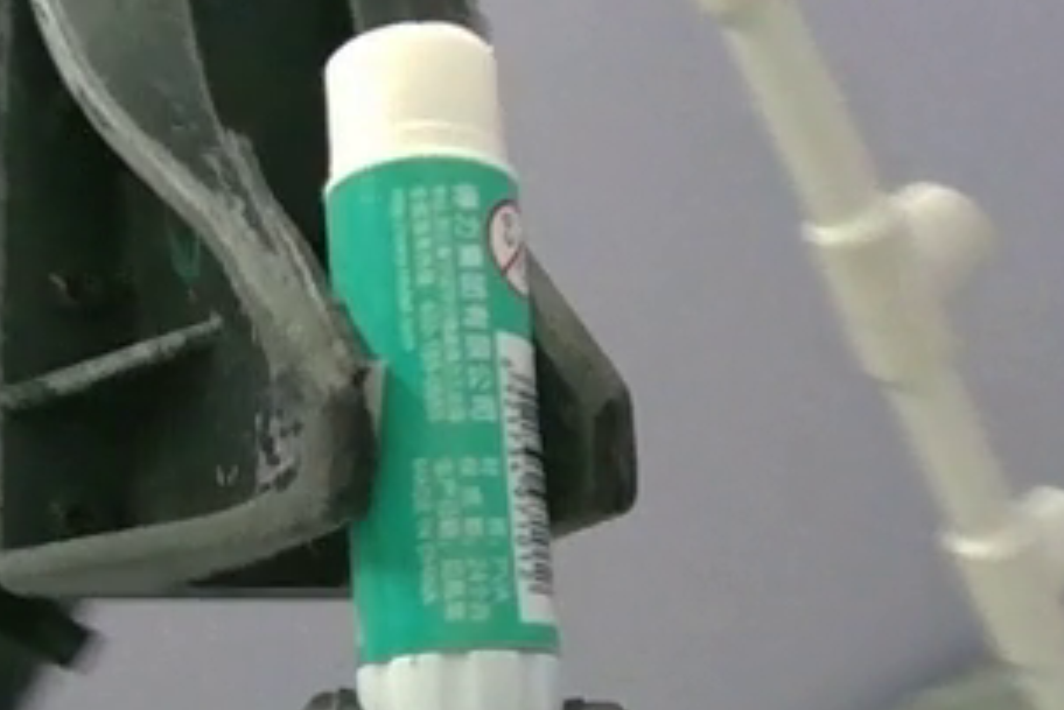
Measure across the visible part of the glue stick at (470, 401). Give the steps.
Real size ≈ 1.5 cm
Endpoints: (379, 408), (540, 396)
Size in pixels = √((540 - 379)² + (408 - 396)²) = 161 px
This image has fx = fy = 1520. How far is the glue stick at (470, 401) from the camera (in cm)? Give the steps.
Distance from the camera = focal length · real size / size in pixels = 1520 · 1.5 / 161 = 14.2 cm
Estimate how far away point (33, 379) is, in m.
0.193
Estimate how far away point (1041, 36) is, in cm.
71.4
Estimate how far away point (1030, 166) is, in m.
0.739
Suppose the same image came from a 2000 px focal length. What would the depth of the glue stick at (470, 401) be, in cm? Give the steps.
Distance from the camera = focal length · real size / size in pixels = 2000 · 1.5 / 161 = 18.6 cm
